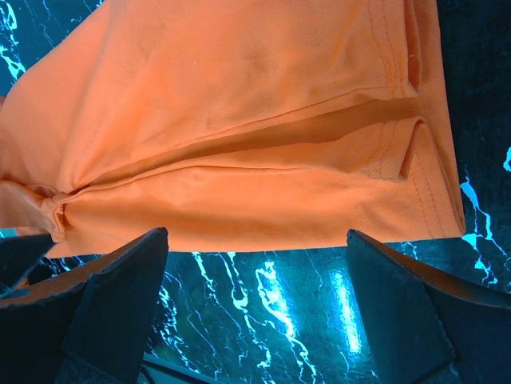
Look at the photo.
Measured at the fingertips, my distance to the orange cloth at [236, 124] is 8.9 cm.
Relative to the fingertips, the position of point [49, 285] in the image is lower.
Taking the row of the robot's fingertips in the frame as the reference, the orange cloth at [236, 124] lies above it.
